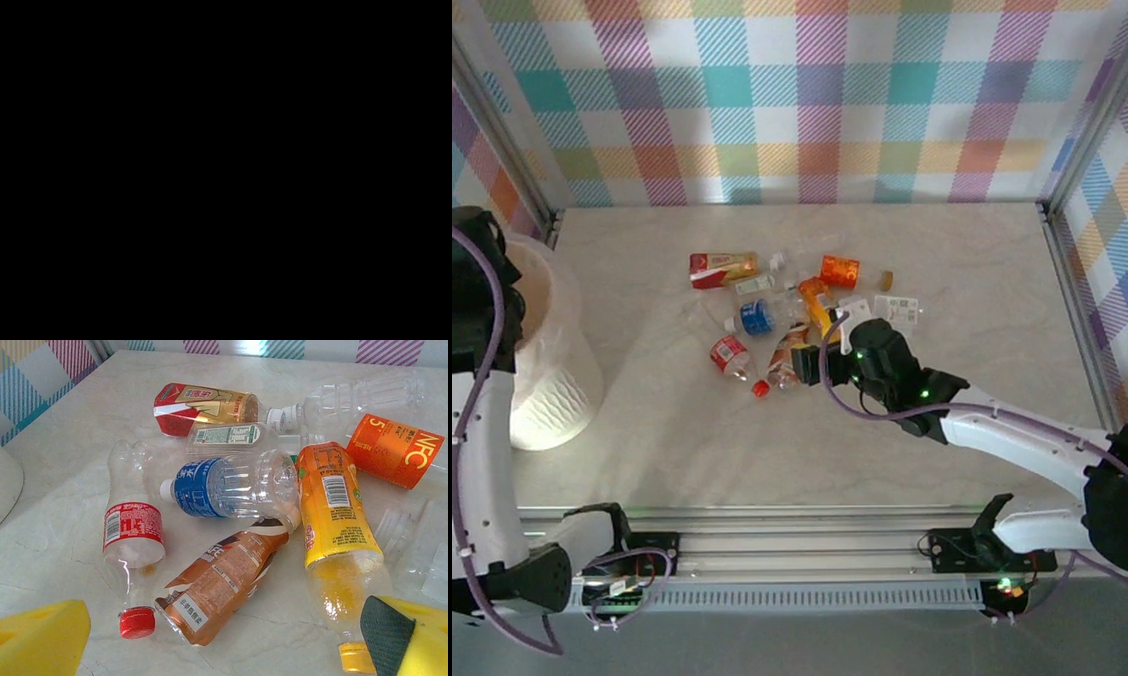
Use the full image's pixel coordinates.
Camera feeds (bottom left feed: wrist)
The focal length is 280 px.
Of the red-and-gold bottle at (204, 407) and the orange NFC bottle at (395, 448), the one with the larger depth is the red-and-gold bottle.
Seen from the camera, of the brown coffee bottle at (224, 581) and the blue-labelled bottle at (231, 484) the further one is the blue-labelled bottle.
